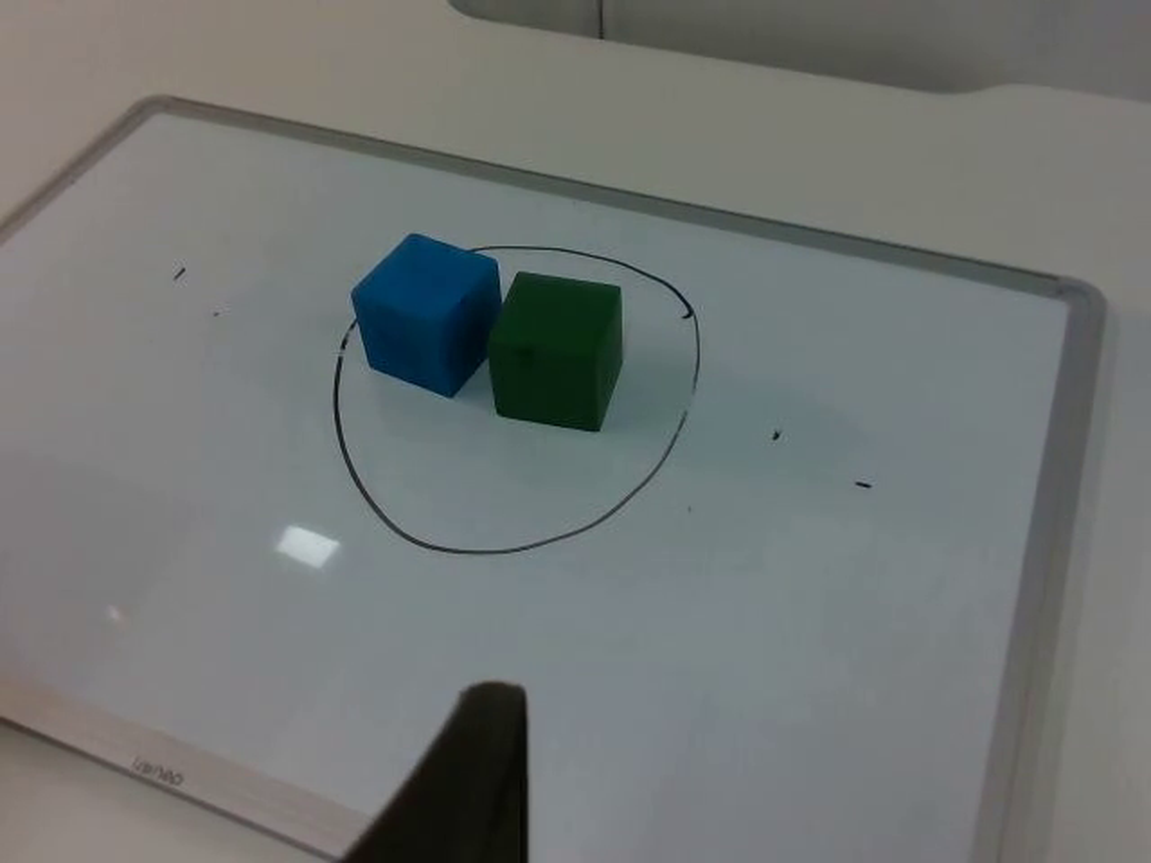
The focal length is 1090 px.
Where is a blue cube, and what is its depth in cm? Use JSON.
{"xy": [425, 306], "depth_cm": 48.6}
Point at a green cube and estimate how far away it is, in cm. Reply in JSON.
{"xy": [558, 337], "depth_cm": 46.8}
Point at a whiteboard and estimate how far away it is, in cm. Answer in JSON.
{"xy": [774, 664], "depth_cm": 41.9}
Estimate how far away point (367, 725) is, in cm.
40.9
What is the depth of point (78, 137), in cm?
69.0
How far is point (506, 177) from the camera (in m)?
0.639
